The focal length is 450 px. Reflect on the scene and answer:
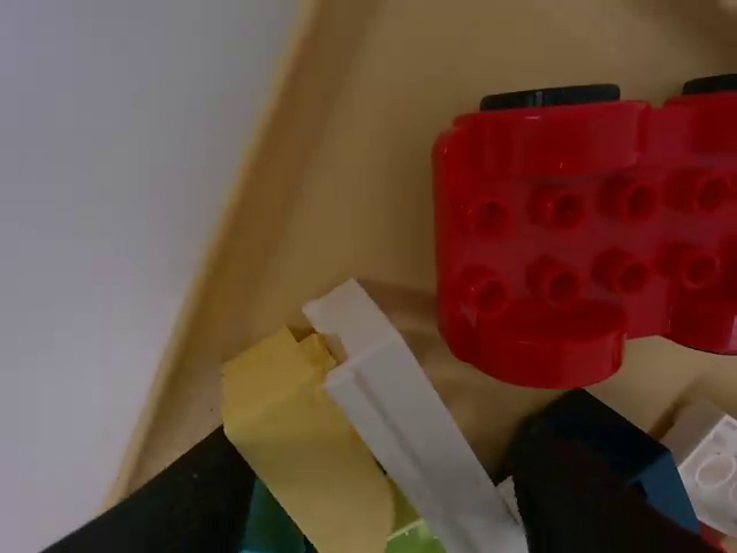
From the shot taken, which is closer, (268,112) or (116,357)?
(268,112)

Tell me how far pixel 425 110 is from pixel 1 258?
0.334 feet

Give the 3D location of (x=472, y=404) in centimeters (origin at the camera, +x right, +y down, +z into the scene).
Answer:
(2.7, 3.6, 12.9)

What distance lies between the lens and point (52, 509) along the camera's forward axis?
0.12m

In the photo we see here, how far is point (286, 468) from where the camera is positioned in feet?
0.28

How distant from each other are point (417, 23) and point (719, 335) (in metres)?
0.10

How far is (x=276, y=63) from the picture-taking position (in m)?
0.10

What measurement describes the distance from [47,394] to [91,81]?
3.02 inches

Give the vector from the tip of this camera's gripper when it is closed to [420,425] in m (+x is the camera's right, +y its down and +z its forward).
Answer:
(0.007, -0.008, -0.013)

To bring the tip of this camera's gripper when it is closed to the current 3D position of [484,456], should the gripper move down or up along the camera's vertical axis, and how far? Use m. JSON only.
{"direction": "down", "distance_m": 0.019}

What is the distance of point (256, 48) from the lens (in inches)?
3.73

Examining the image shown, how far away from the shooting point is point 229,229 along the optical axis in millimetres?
98

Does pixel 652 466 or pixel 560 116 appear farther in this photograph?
pixel 652 466

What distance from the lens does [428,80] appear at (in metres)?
0.10

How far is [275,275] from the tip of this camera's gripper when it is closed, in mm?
46

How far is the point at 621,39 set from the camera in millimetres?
103

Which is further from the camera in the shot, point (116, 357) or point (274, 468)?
point (116, 357)

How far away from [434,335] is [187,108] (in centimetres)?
8.0

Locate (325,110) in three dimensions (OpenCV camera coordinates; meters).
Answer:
(-0.012, -0.038, 0.099)

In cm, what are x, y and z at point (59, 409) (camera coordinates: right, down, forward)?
(-8.2, 3.3, 11.4)

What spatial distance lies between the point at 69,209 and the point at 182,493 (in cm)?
7.0

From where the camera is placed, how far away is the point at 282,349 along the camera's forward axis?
10.2 cm

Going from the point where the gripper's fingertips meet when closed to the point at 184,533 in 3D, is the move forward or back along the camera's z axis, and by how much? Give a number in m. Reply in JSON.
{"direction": "back", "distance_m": 0.026}

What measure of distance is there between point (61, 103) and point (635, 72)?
129 mm

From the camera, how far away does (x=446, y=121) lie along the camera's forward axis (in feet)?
0.34
